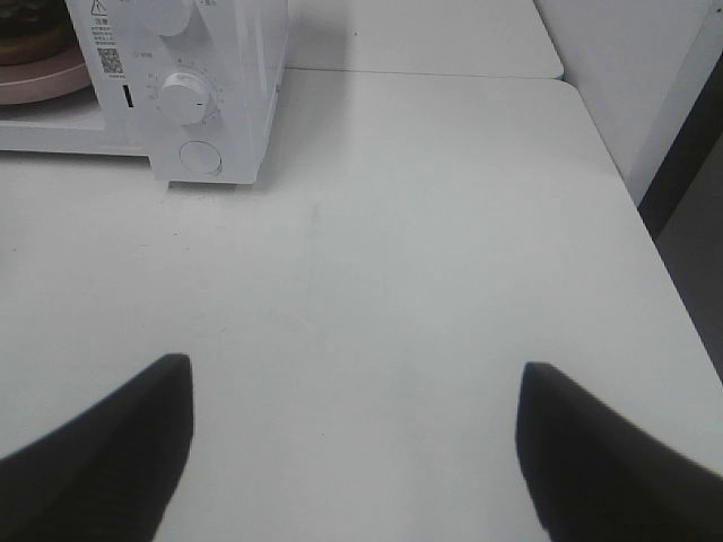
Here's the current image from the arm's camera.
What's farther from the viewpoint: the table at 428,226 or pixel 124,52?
The table at 428,226
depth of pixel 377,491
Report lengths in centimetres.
About 34.9 cm
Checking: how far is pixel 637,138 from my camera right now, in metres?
About 0.550 m
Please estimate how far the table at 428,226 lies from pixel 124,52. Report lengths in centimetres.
About 28.1 cm
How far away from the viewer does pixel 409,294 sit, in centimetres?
About 45.6 cm
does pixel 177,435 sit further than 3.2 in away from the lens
Yes
